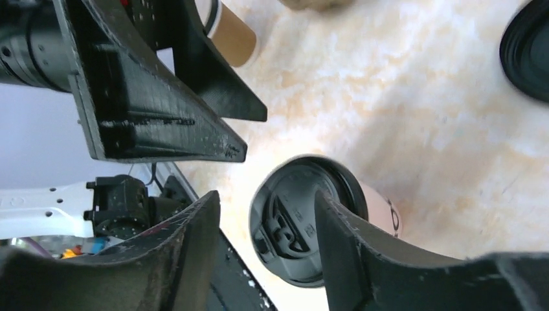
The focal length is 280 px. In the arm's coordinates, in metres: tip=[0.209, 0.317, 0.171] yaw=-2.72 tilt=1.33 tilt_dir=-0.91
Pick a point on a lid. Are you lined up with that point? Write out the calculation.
Lid: pixel (283, 226)
Where the gripper would land if lowered vertically: (310, 206)
Offset right in the image ≈ -0.023 m
Offset up in the image ≈ -0.010 m
Image right, in the arm's axes = (cos(yaw), sin(yaw)) = (cos(-2.72), sin(-2.72)) = (-0.912, -0.409)
Image up, in the arm's axes = (-sin(yaw), cos(yaw)) = (0.409, -0.912)
Move = offset right * image right + offset up * image up = -0.023 * (-0.912, -0.409) + (-0.010) * (0.409, -0.912) = (0.017, 0.019) m
New position = tip + move = (0.209, 0.317) + (0.017, 0.019) = (0.226, 0.336) m
Distance to move = sqrt(0.017^2 + 0.019^2) = 0.025 m
Lined up (within 0.02 m)? 0.025 >= 0.02, so no
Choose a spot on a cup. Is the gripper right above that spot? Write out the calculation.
Cup: pixel (233, 37)
Where the gripper would land if lowered vertically: (310, 206)
Offset right in the image ≈ -0.165 m
Offset up in the image ≈ 0.284 m
Image right, in the arm's axes = (cos(yaw), sin(yaw)) = (cos(-2.72), sin(-2.72)) = (-0.912, -0.409)
Image up, in the arm's axes = (-sin(yaw), cos(yaw)) = (0.409, -0.912)
Move = offset right * image right + offset up * image up = -0.165 * (-0.912, -0.409) + 0.284 * (0.409, -0.912) = (0.267, -0.192) m
New position = tip + move = (0.209, 0.317) + (0.267, -0.192) = (0.476, 0.125) m
Distance to move = sqrt(0.267^2 + (-0.192)^2) = 0.329 m
Lined up (within 0.02 m)? 0.329 >= 0.02, so no
